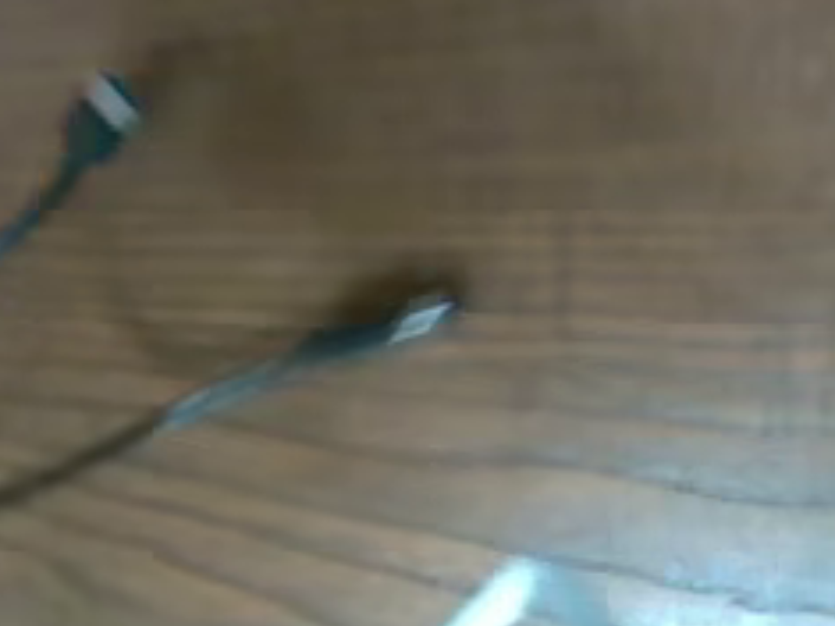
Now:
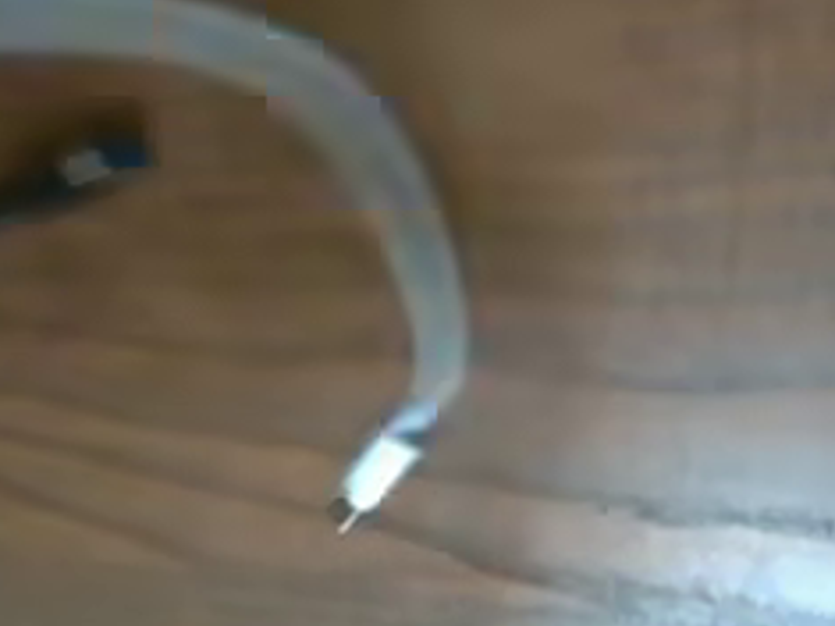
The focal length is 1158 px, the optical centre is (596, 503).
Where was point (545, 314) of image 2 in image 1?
[670, 439]
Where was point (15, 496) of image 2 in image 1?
[179, 565]
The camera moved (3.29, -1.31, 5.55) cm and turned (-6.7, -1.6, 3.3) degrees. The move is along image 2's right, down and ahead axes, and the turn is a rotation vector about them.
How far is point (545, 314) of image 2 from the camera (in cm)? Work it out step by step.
Same point in image 1: (670, 439)
Lens distortion: small
With the camera's turn undone = (670, 439) rotated by (6.7, 1.6, -3.3) degrees = (696, 296)
Parallax in x = 696 - 545 = 151 px
Pixels from centre = 696 - 596 = 100 px
Depth = (focal length × move right - pixels from centre × move ahead) / parallax = (1158 × 3.29 - 100 × 5.55) / 151 = (3809.82 - 555) / 151 = 3254.82 / 151 = 21.6 cm
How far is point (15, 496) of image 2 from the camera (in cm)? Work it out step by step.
Same point in image 1: (179, 565)
Lens distortion: small
With the camera's turn undone = (179, 565) rotated by (6.7, 1.6, -3.3) degrees = (216, 452)
Parallax in x = 216 - 15 = 201 px
Pixels from centre = 216 - 596 = -380 px
Depth = (focal length × move right - pixels from centre × move ahead) / parallax = (1158 × 3.29 - (-380) × 5.55) / 201 = (3809.82 - (-2109)) / 201 = 5918.82 / 201 = 29.4 cm
